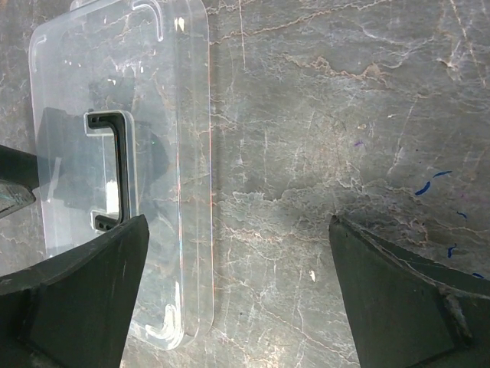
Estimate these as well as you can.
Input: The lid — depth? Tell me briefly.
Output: Approximately 9.0 inches.
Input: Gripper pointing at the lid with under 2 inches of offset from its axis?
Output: No
